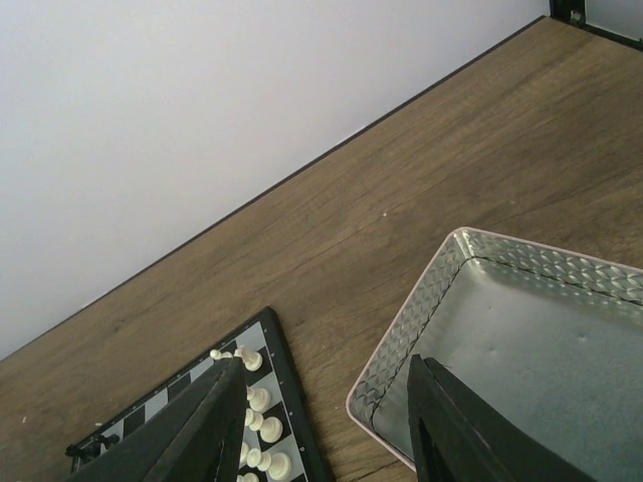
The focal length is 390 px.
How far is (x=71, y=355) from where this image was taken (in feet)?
1.97

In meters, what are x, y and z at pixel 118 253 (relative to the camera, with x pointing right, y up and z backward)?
(-0.334, -0.021, -0.646)

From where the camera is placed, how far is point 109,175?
1.822 feet

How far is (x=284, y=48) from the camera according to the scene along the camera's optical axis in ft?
1.63

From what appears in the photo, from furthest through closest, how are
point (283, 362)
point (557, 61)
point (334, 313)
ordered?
point (557, 61), point (334, 313), point (283, 362)

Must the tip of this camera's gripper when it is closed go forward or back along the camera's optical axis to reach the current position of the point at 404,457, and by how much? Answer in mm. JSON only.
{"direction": "forward", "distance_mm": 162}

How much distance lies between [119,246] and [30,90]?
25.7 centimetres

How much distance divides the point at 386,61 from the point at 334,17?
0.10m

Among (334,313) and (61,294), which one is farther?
(61,294)

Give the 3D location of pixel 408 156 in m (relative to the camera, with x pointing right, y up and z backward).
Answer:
(0.108, 0.103, -0.476)

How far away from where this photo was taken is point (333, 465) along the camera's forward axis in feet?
1.00

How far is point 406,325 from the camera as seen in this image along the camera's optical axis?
311mm

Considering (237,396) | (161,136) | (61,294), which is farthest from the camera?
(61,294)

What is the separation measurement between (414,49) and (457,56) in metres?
0.07

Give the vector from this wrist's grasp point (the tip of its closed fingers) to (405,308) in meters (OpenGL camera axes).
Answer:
(0.065, -0.018, -0.208)

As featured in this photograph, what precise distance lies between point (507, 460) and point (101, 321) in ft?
2.24

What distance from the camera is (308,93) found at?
21.33 inches

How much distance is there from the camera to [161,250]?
662 millimetres

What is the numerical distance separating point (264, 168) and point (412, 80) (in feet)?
0.83

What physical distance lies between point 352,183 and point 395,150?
0.224 ft

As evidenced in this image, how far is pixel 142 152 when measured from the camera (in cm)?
54.4

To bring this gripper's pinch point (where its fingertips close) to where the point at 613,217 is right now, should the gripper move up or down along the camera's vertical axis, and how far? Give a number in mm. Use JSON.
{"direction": "up", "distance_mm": 53}

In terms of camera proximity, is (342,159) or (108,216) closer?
(342,159)

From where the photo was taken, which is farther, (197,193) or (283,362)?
(197,193)

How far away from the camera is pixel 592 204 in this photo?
32.2 centimetres

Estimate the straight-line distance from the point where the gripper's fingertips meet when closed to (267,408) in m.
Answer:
0.28

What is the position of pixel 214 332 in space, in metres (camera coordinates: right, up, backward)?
(-0.125, -0.109, -0.466)
